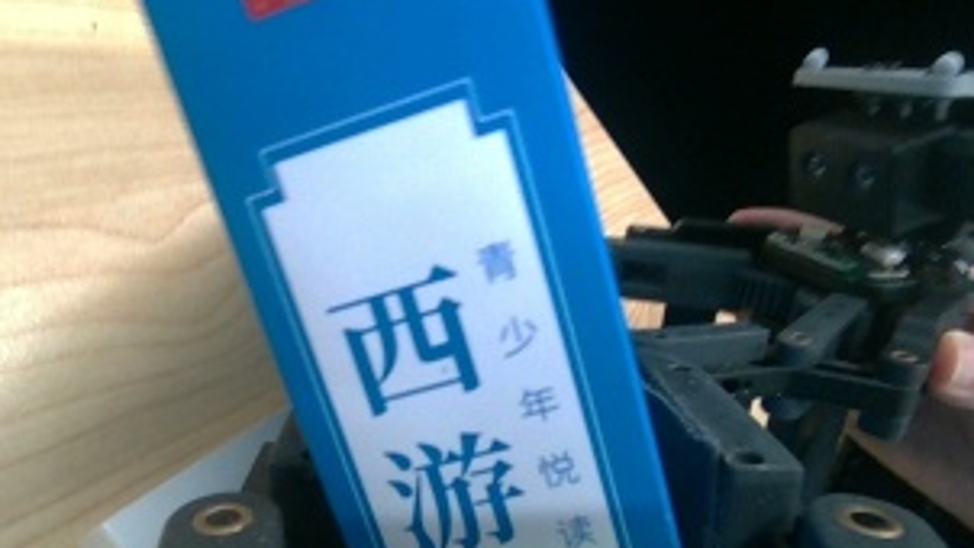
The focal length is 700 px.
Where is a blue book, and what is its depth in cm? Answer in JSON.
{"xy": [372, 91], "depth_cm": 5.8}
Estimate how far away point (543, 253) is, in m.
0.061
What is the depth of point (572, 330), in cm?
6.3
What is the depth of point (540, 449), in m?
0.067
